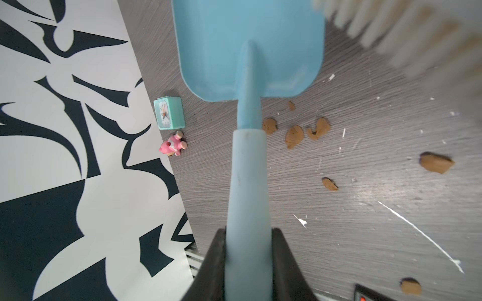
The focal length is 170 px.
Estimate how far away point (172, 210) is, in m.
0.47
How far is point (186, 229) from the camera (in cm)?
48.4
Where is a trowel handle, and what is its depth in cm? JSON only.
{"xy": [248, 270], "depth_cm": 6.4}
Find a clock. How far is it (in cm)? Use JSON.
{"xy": [168, 105], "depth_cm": 32.1}
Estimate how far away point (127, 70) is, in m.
0.45
